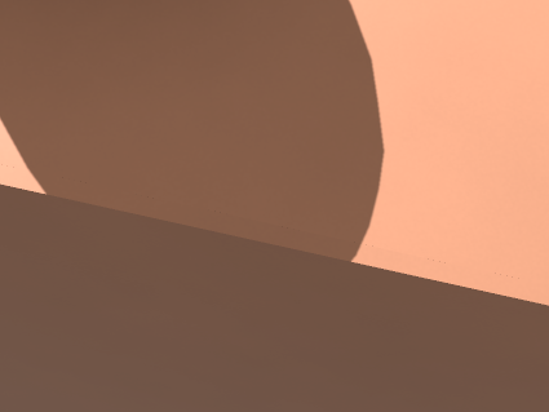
what is distance of pixel x=434, y=164 to the camera
Give it in cm. Answer: 25.4 centimeters.
what is distance of pixel x=384, y=58 to the camera
Give it in cm. Answer: 26.3 centimeters.
what is distance of pixel x=45, y=146 to the camera
Give it in cm. Answer: 25.3 centimeters.
what is distance of pixel x=18, y=30 to the camera
Give it in cm. Answer: 26.3 centimeters.
what is distance of pixel x=319, y=133 to the camera
Give it in cm. Answer: 25.6 centimeters.
